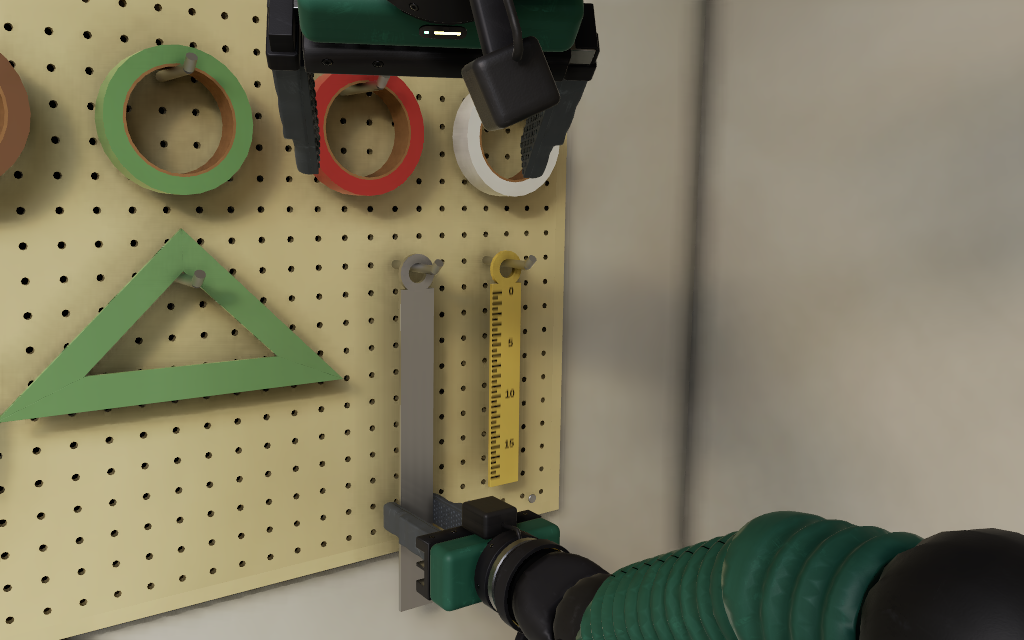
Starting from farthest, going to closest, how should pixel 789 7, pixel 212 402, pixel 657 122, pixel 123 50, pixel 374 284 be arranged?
pixel 657 122, pixel 789 7, pixel 374 284, pixel 212 402, pixel 123 50

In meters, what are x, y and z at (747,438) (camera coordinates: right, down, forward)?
(0.272, 0.137, 1.040)

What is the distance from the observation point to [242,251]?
0.733m

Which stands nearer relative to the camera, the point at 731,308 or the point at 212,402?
the point at 212,402

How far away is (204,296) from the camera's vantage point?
0.719 m

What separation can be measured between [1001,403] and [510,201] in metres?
0.487

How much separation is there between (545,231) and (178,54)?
404mm

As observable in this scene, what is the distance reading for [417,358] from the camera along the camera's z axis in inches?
31.55

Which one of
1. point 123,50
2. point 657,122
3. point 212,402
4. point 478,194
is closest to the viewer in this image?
point 123,50

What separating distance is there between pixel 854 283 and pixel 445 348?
0.420m

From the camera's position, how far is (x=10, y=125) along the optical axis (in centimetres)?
58.4

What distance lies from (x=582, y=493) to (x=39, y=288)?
1.981 feet

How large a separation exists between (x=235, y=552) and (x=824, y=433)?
60.4 centimetres

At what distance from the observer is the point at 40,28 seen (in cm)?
62.7

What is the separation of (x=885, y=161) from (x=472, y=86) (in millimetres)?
693

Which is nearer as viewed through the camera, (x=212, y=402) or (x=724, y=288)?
(x=212, y=402)

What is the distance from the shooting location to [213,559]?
2.466ft

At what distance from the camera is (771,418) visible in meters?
1.011

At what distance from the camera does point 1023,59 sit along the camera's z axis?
76.9 cm

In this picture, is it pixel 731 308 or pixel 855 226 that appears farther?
pixel 731 308

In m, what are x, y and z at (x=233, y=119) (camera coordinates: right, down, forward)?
(-0.207, -0.149, 0.669)

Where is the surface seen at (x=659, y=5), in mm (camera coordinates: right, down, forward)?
(163, -348, 997)

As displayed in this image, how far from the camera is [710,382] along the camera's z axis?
3.539 feet
